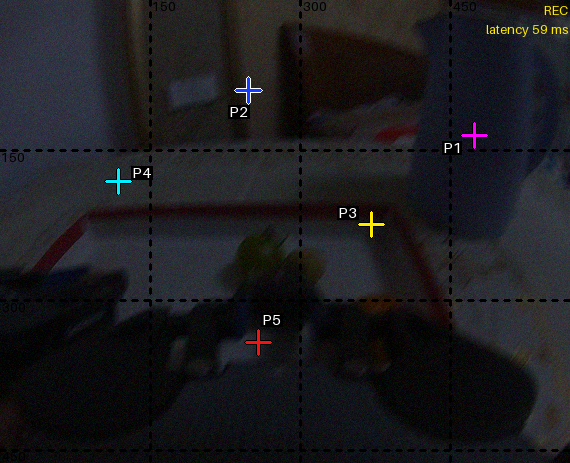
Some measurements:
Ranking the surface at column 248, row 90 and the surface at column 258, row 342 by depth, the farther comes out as the surface at column 248, row 90.
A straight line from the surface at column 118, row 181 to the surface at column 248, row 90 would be 74.3 cm long.
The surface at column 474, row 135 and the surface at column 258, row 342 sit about 25.7 cm from each other.
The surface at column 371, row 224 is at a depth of 22.6 cm.
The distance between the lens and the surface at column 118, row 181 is 40.2 cm.
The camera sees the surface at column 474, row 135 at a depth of 19.1 cm.
